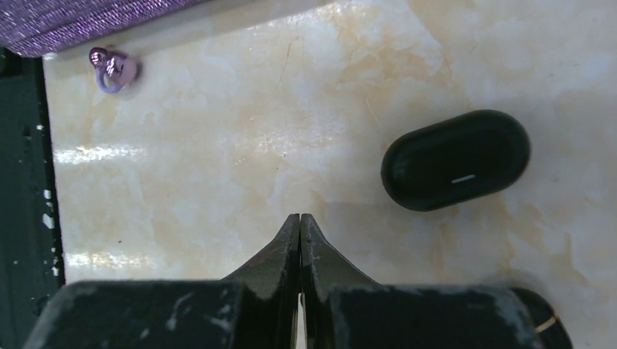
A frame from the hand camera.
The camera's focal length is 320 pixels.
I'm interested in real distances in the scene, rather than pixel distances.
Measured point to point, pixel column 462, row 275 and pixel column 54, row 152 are 264 mm apart.
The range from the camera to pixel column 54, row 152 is 209 mm.
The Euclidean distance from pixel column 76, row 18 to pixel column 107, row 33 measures 19 mm.
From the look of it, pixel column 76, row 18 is 164 mm from the camera.
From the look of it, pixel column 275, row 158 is 181 mm from the camera.
